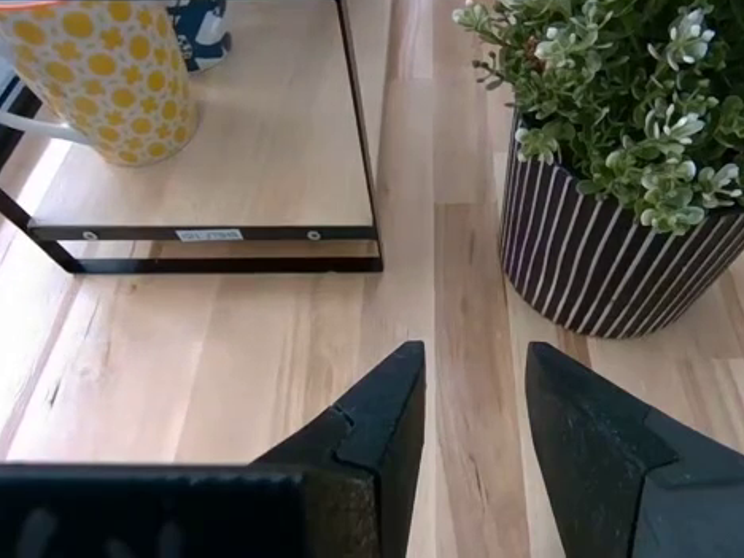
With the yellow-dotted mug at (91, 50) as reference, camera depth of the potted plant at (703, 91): closer.
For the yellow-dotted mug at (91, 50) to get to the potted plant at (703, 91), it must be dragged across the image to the right.
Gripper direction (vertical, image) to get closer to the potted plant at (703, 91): up.
